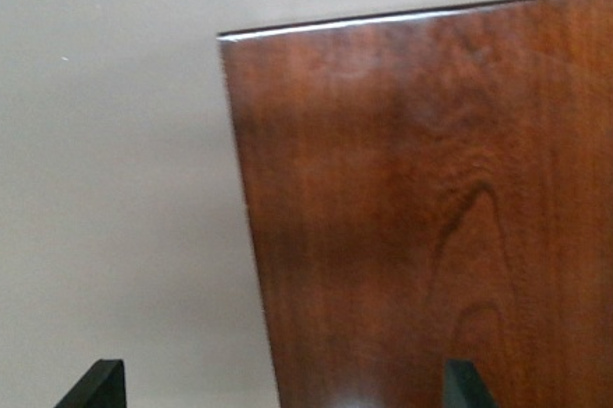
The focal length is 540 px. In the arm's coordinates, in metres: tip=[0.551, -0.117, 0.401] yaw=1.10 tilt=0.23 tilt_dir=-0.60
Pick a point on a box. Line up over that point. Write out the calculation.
Box: at (439, 218)
Spot straight below the gripper: (311, 169)
Gap right in the picture ≈ 0.084 m
Gap up in the picture ≈ -0.036 m
Picture right, in the arm's axes = (cos(yaw), sin(yaw)) = (cos(1.10), sin(1.10)) = (0.454, 0.891)
Picture up, in the arm's axes = (-sin(yaw), cos(yaw)) = (-0.891, 0.454)
Move = gap right · picture right + gap up · picture up = 0.084 · (0.454, 0.891) + (-0.036) · (-0.891, 0.454) = (0.070, 0.059) m
New position = tip + move = (0.551, -0.117) + (0.070, 0.059) = (0.621, -0.058) m
Distance to move = √(0.070² + 0.059²) = 0.092 m
Lined up before the move (within 0.02 m)? 0.092 ≥ 0.02, so no
